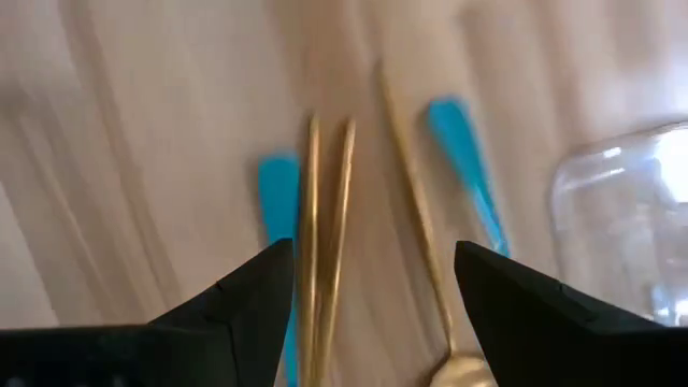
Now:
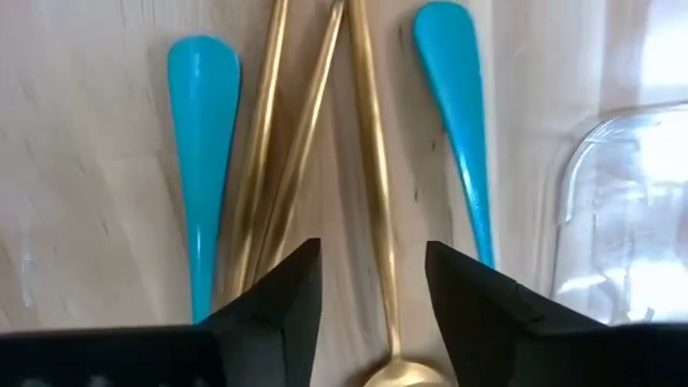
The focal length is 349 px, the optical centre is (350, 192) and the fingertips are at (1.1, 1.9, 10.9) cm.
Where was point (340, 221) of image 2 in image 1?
[401, 262]
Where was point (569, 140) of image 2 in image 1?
[546, 173]
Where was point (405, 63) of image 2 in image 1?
[425, 139]
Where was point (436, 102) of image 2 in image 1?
[448, 157]
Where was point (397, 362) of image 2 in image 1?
[455, 358]
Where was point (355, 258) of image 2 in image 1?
[414, 284]
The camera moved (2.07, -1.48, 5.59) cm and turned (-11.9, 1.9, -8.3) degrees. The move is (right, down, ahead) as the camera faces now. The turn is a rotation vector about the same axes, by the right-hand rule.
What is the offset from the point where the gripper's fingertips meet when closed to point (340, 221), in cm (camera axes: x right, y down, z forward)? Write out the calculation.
Same point in image 1: (401, 262)
Lens distortion: small
Corrected for the turn = (401, 262) rotated by (11.9, -1.9, 8.3) degrees = (383, 194)
Disparity in x = 383 − 340 = 43 px
Pixels from centre = 383 − 350 = 33 px
Depth = (focal length × move right − pixels from centre × move ahead) / disparity = (349 × 2.07 − 33 × 5.59) / 43 = (722.43 − 184.47) / 43 = 537.96 / 43 = 12.5 cm
Right of the camera = (x − centre x) × depth / focal length = (340 − 350) × 12.5 / 349 = -0.4 cm
Down from the camera = (y − centre y) × depth / focal length = (221 − 192) × 12.5 / 349 = 1.0 cm
From the fingertips = (right, down, depth) − fingertips = (-0.4, 1.0, 12.5) − (1.1, 1.9, 10.9) = (-1.5, -0.9, 1.6) cm
Between the fingers? no
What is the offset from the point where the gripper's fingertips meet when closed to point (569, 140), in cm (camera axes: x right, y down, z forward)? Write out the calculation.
Same point in image 1: (546, 173)
Lens distortion: small
Corrected for the turn = (546, 173) rotated by (11.9, -1.9, 8.3) degrees = (542, 128)
Disparity in x = 542 − 569 = -27 px
Pixels from centre = 542 − 350 = 192 px
Depth = (focal length × move right − pixels from centre × move ahead) / disparity = (349 × 2.07 − 192 × 5.59) / (-27) = (722.43 − 1073.28) / (-27) = -350.85 / (-27) = 13.0 cm
Right of the camera = (x − centre x) × depth / focal length = (569 − 350) × 13.0 / 349 = 8.2 cm
Down from the camera = (y − centre y) × depth / focal length = (140 − 192) × 13.0 / 349 = -1.9 cm
From the fingertips = (right, down, depth) − fingertips = (8.2, -1.9, 13.0) − (1.1, 1.9, 10.9) = (7.1, -3.8, 2.1) cm
Between the fingers? no
